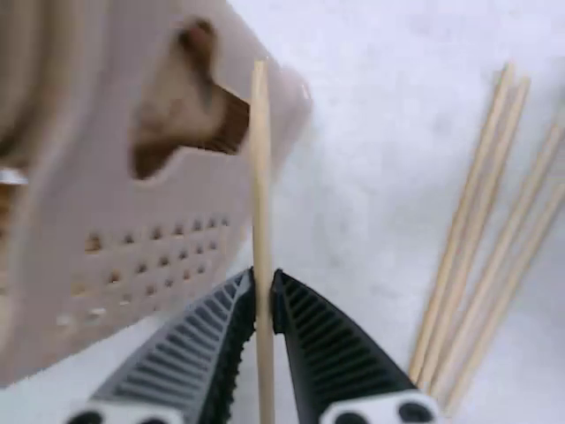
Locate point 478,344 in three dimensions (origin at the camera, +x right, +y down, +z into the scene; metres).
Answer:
(0.103, 0.069, 0.202)

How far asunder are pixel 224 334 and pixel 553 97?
17.5cm

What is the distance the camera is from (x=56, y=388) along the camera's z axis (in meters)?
0.277

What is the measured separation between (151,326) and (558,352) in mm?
221

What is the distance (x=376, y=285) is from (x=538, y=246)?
3.03 inches

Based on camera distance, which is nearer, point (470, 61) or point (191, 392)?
point (191, 392)

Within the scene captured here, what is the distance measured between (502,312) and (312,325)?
138mm

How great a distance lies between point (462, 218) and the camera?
19.5cm

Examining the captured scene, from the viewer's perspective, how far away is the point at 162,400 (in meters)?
0.082

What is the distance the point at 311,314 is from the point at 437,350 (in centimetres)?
12.8

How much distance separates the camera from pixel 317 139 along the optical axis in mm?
205

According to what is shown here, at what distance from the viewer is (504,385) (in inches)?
7.94

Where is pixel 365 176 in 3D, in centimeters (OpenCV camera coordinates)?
(4.7, -1.5, 20.2)

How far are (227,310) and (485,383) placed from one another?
163 mm

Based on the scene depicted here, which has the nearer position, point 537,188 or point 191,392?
point 191,392

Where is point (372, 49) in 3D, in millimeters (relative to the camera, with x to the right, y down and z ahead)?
(47, -74, 190)

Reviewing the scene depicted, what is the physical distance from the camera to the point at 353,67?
0.193m

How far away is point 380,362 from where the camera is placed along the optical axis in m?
0.093

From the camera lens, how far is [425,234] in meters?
0.200

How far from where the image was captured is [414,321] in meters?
0.208
